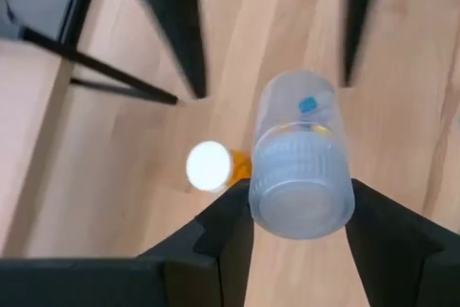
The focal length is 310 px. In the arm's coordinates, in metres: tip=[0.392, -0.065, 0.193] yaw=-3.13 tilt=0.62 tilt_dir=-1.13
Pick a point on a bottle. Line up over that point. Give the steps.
Bottle: at (219, 165)
Spot straight below the gripper: (297, 193)
Gap right in the image ≈ -0.097 m
Gap up in the image ≈ 0.029 m
Image right, in the arm's axes = (cos(yaw), sin(yaw)) = (cos(-3.13), sin(-3.13)) = (-1.000, -0.012)
Image up, in the arm's axes = (-sin(yaw), cos(yaw)) = (0.012, -1.000)
Move = gap right × image right + gap up × image up = -0.097 × (-1.000, -0.012) + 0.029 × (0.012, -1.000) = (0.097, -0.028) m
New position = tip + move = (0.392, -0.065) + (0.097, -0.028) = (0.489, -0.093) m
Distance to move = √(0.097² + (-0.028)²) = 0.101 m
Lined up already (within 0.02 m)? 0.101 ≥ 0.02, so no
